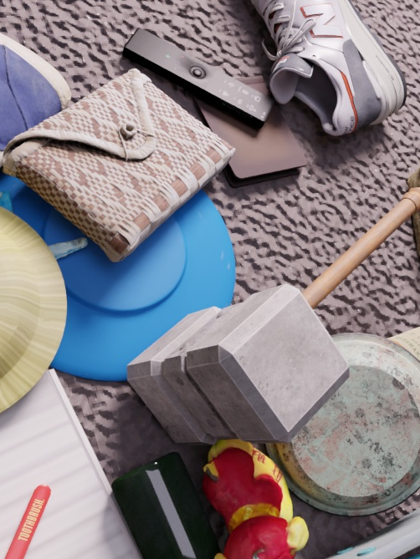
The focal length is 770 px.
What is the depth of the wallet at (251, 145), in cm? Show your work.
Endpoints: (237, 78), (279, 176)
Physical span ≈ 10.8 cm
Span in pixels = √((279 - 237)² + (176 - 78)²) = 107 px
Distance from the camera = focal length × physical span / span in pixels = 770 × 10.8 / 107 = 77.7 cm
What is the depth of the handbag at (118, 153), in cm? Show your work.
Endpoints: (45, 119), (166, 220)
Physical span ≈ 13.4 cm
Span in pixels = √((166 - 45)² + (220 - 119)²) = 158 px
Distance from the camera = focal length × physical span / span in pixels = 770 × 13.4 / 158 = 65.3 cm
